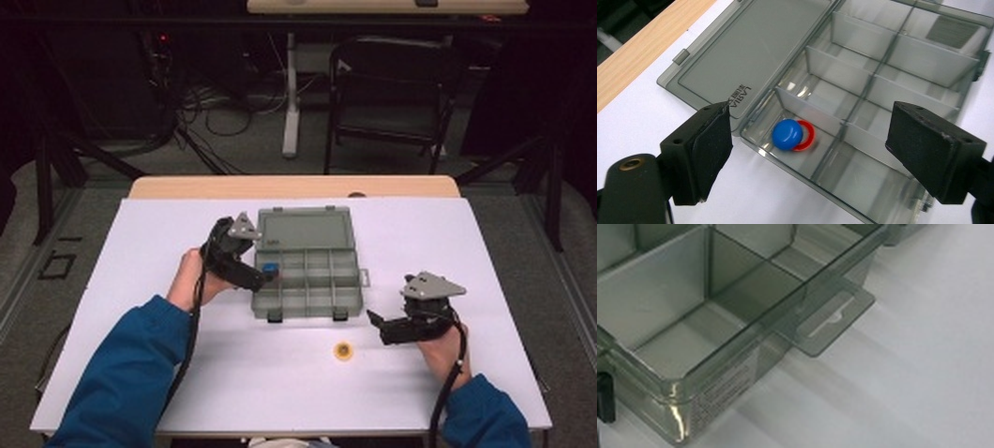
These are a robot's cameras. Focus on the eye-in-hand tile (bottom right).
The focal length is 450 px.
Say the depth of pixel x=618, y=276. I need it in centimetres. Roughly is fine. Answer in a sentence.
The range from the camera to pixel x=618, y=276 is 15 cm.
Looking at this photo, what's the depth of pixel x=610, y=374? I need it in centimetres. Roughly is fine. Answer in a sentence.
The photo places pixel x=610, y=374 at a depth of 14 cm.
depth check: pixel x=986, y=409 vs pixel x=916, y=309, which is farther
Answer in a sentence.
Of pixel x=986, y=409 and pixel x=916, y=309, the camera is farther from pixel x=916, y=309.
